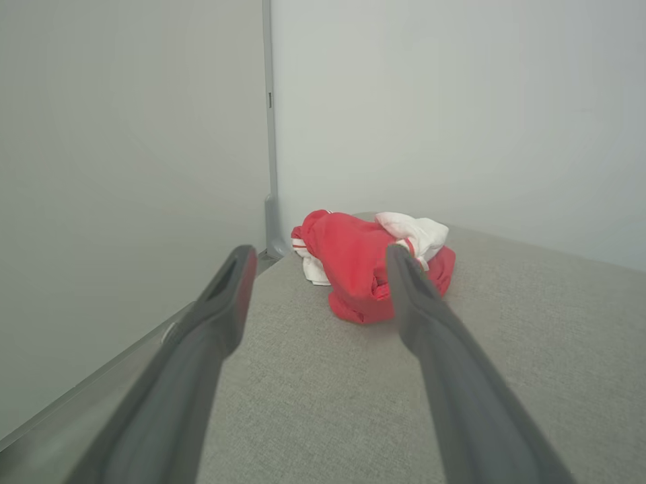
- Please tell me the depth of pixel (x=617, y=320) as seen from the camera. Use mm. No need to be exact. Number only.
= 304
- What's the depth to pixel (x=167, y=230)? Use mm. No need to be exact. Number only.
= 715
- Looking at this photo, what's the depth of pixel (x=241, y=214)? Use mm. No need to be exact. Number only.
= 902
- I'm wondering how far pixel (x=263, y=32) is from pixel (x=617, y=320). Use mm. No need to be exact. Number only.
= 855
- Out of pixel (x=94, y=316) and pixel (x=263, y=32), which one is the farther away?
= pixel (x=263, y=32)
